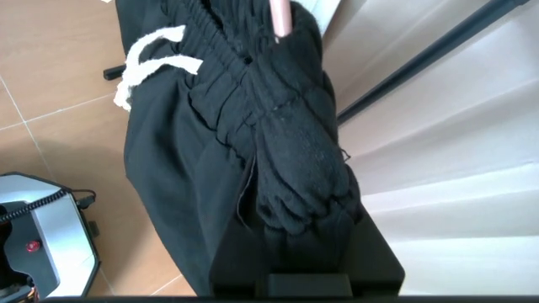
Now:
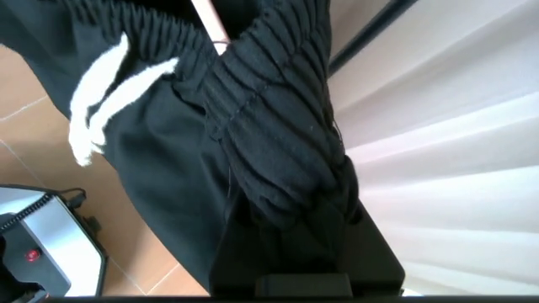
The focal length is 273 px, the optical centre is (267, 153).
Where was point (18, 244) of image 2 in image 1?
[23, 233]
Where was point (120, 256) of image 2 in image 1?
[110, 267]
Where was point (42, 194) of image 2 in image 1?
[58, 189]
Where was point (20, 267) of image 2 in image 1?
[18, 255]
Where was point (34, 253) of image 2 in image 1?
[34, 244]
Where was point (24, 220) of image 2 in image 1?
[35, 211]
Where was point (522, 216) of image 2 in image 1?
[509, 288]
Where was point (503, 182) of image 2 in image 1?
[491, 249]
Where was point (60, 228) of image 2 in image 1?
[65, 225]
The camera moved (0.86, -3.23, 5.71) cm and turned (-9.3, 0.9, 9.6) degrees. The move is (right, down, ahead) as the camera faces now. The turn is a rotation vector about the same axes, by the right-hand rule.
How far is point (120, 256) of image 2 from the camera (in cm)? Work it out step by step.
Match in image 1: (110, 267)
Lens distortion: small
Without the rotation = (110, 267) rotated by (9.3, -0.9, -9.6) degrees = (130, 242)
Shift in y = 242 − 256 = -14 px
Pixels from centre = 242 − 153 = 89 px
Depth = (focal length × move down − pixels from centre × move ahead) ÷ shift = (273 × (-3.23) − 89 × 5.71) ÷ (-14) = (-881.79 − 508.19) ÷ (-14) = -1389.98 ÷ (-14) = 99.3 cm
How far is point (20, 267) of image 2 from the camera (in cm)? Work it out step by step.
Match in image 1: (18, 255)
Lens distortion: small
Without the rotation = (18, 255) rotated by (9.3, -0.9, -9.6) degrees = (41, 246)
Shift in x = 41 − 20 = 21 px
Pixels from centre = 41 − 267 = -226 px
Depth = (focal length × move right − pixels from centre × move ahead) ÷ shift = (273 × 0.86 − (-226) × 5.71) ÷ 21 = (234.78 − (-1290.46)) ÷ 21 = 1525.24 ÷ 21 = 72.6 cm
